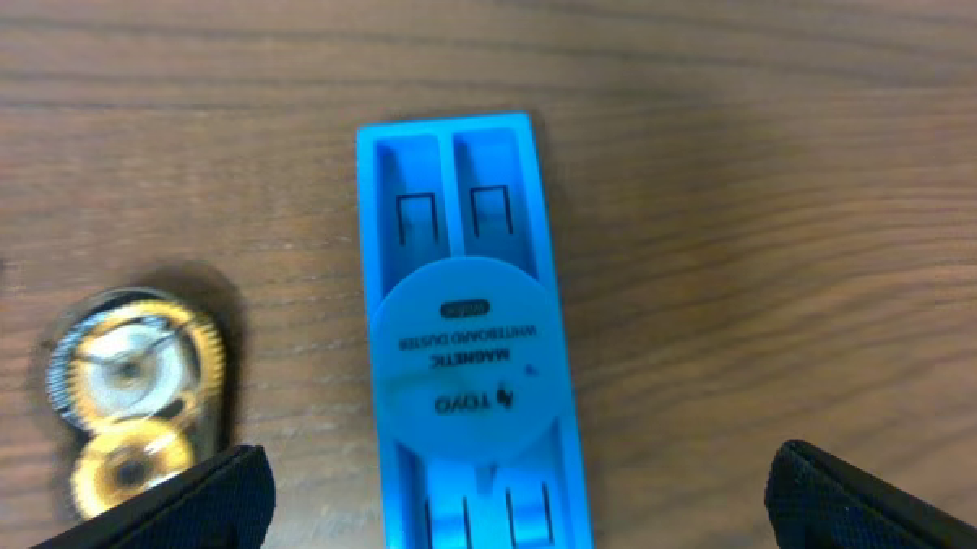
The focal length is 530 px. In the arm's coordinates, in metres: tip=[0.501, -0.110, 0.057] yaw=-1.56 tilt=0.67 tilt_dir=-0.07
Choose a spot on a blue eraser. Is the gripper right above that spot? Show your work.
Blue eraser: at (471, 351)
Where the gripper would land: (504, 465)
Gap right in the picture ≈ -0.009 m
Gap up in the picture ≈ 0.028 m
Picture right, in the arm's axes = (cos(yaw), sin(yaw)) = (cos(-1.56), sin(-1.56)) = (0.011, -1.000)
Picture up, in the arm's axes = (-sin(yaw), cos(yaw)) = (1.000, 0.011)
Move = gap right × picture right + gap up × picture up = -0.009 × (0.011, -1.000) + 0.028 × (1.000, 0.011) = (0.028, 0.009) m
Target = tip + move = (0.501, -0.110) + (0.028, 0.009) = (0.529, -0.101) m
Length of the move = √(0.028² + 0.009²) = 0.029 m
Lined up (within 0.02 m)? 0.029 ≥ 0.02, so no
